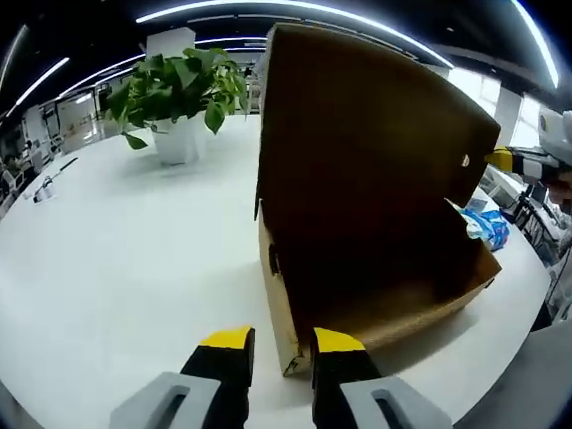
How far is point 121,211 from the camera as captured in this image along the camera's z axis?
321 mm

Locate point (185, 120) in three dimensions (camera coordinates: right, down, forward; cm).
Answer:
(-22.3, -21.6, 40.3)

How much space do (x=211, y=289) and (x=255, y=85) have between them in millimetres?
2891

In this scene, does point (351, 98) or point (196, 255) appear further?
point (196, 255)

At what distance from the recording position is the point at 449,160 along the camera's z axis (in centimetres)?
22.1

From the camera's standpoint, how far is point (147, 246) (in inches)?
10.37

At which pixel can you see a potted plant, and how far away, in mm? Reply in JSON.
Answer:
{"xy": [178, 96], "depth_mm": 338}

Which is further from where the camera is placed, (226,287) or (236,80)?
(236,80)

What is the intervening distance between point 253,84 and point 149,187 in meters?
2.685

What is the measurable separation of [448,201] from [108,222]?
1.943 ft

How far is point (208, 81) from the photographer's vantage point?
37.9 centimetres

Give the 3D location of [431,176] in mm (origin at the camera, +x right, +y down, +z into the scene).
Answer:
(196, -55, 233)

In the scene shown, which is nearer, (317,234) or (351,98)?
(351,98)

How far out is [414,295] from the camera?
0.740 feet

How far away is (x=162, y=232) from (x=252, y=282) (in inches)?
6.71

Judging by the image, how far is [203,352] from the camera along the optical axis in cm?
7.2

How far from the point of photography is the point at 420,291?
23.1cm

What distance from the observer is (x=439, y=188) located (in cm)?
24.8

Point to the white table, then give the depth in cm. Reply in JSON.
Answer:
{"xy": [123, 261], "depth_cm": 23.5}
